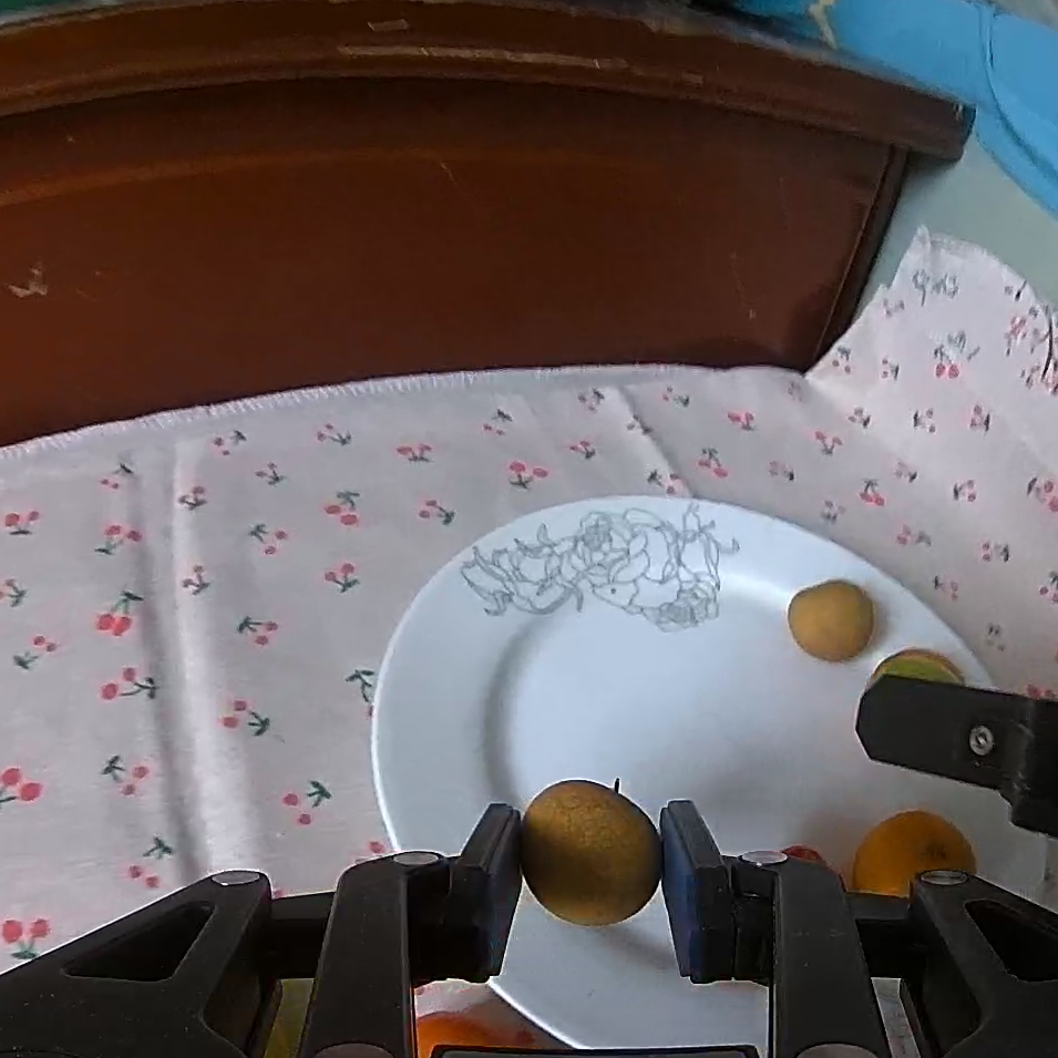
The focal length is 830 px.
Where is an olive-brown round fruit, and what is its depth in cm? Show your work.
Pixel: (593, 855)
Opposite edges: (590, 781), (590, 925)
Size in the image = 925 - 781 = 144 px
Real size ≈ 2.5 cm
Distance from the camera = focal length * real size / size in the image = 830 * 2.5 / 144 = 14.4 cm
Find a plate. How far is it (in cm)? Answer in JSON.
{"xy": [605, 640], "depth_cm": 25.8}
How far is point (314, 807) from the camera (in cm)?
20.2
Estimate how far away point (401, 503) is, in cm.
28.5
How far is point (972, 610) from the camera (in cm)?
31.6
